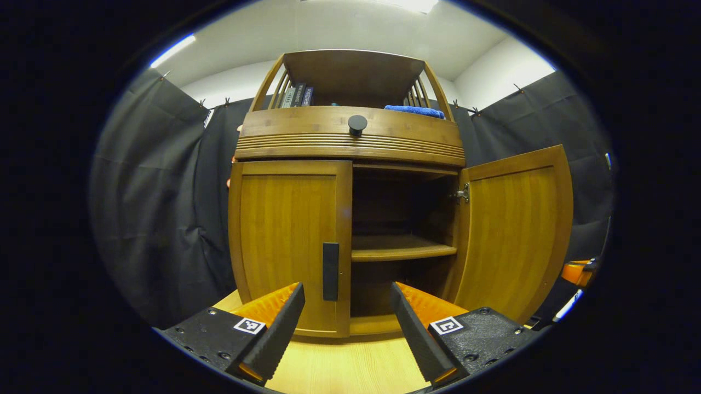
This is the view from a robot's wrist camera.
Operator: If I'm looking through this camera, how far away is the point at (369, 254)? Give it in meters.
Robot: 0.371
Operator: What's the as-the-crow-flies distance from the shelf at (400, 249) to the cabinet at (350, 131)? Give it in meters.
Robot: 0.335
Operator: distance from camera to the shelf at (400, 249)? Give it in meters.
Robot: 0.407
Operator: From the camera's point of view, which is nearer: the point at (395, 115) or the point at (485, 276)?
Robot: point at (485, 276)
Operator: From this vantage point, how far off is the cabinet at (350, 131)? Give it in meters.
Robot: 0.340
Operator: I'm trying to tell which is farther from the camera, the point at (243, 158) or the point at (453, 214).
Robot: point at (453, 214)
Operator: Say whether the point at (237, 148) sits closer to the lens than the point at (480, 144) does. Answer yes or no.
Robot: Yes
